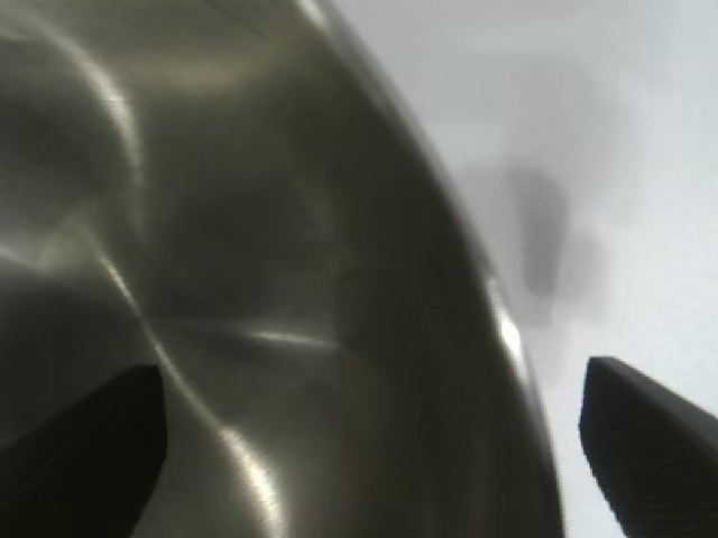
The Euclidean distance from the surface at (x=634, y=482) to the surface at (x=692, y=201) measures 8.1 cm.
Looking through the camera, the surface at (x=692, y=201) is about 15.0 cm away.
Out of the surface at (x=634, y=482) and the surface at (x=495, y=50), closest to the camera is the surface at (x=634, y=482).
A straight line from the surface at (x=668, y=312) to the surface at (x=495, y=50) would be 8.3 cm long.
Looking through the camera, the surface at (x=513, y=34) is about 14.7 cm away.
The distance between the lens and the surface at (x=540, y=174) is 15.1 cm.
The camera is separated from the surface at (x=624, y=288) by 15.5 cm.
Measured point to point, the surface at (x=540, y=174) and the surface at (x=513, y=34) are 3.6 cm apart.
